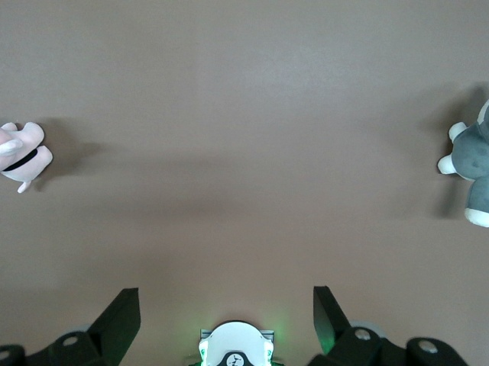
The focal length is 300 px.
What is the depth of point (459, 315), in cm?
73.8
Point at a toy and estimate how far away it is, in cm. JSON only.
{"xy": [23, 160], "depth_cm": 57.2}
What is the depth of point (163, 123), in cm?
61.7
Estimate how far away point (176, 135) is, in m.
0.62
